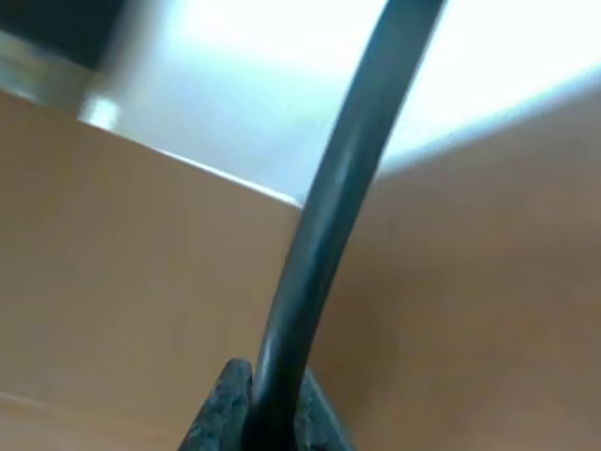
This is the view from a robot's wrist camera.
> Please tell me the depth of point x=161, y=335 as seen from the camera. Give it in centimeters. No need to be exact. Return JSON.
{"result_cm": 91}
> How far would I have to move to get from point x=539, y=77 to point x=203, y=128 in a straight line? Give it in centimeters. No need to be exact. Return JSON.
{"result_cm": 50}
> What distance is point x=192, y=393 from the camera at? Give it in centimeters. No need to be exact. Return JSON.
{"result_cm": 92}
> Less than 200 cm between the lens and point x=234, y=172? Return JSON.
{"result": true}
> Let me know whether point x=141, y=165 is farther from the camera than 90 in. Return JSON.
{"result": false}
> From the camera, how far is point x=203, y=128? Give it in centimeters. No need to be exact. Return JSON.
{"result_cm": 90}
